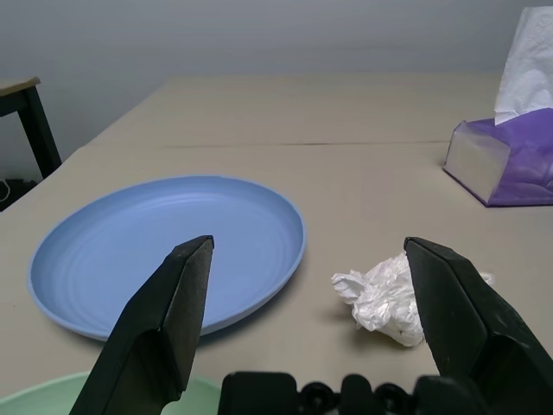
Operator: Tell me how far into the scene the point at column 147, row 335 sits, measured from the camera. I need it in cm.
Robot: Looks like 8 cm.
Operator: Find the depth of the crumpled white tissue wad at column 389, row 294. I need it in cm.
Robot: Close to 18 cm.
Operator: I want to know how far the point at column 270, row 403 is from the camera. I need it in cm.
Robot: Its depth is about 6 cm.
